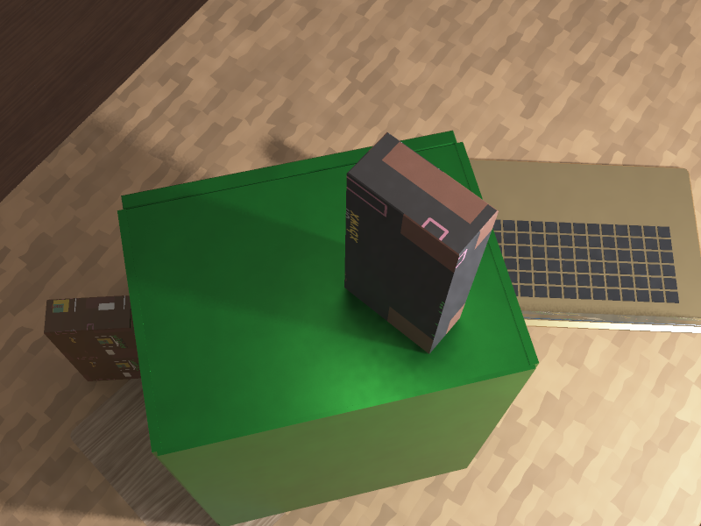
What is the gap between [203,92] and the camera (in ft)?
4.11

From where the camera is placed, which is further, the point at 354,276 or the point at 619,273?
the point at 619,273

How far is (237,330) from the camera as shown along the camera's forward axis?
0.68 meters

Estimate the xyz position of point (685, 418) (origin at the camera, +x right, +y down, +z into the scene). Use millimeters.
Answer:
(416, 193, 1061)

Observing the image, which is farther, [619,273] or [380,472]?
[619,273]

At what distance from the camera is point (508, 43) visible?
1299 millimetres

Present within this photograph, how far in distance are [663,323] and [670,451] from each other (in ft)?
0.71

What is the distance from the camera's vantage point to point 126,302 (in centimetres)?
92.3

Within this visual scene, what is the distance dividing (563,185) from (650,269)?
163 mm

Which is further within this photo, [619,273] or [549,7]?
[549,7]

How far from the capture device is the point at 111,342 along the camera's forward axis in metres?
0.95

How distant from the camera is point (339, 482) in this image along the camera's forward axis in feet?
3.00

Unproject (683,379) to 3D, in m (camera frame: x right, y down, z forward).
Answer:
(0.421, 0.147, 1.082)

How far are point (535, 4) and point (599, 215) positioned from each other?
37.9cm

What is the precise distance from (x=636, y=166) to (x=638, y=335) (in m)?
0.25

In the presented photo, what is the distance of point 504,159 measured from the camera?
1213 mm

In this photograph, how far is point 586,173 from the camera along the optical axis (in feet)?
3.91
